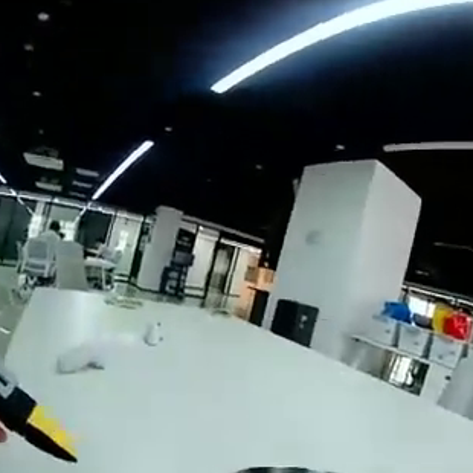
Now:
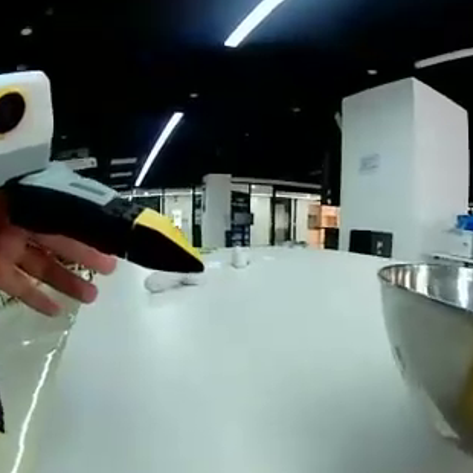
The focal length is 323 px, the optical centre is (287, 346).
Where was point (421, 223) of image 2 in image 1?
[349, 304]
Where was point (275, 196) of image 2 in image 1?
[220, 241]
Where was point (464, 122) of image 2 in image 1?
[416, 210]
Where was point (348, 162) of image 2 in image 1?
[294, 232]
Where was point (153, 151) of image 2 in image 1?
[116, 171]
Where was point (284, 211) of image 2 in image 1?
[226, 257]
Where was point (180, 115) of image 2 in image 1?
[151, 143]
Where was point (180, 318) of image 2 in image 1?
[78, 422]
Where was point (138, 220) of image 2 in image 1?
[29, 420]
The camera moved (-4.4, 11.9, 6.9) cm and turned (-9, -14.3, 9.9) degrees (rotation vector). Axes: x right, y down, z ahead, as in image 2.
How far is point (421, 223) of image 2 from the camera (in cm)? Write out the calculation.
Match in image 1: (349, 304)
Lens distortion: too large to triangulate
Depth ≈ 257.0 cm
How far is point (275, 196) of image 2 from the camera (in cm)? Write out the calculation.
Match in image 1: (220, 241)
Lens distortion: too large to triangulate
Depth ≈ 550.4 cm
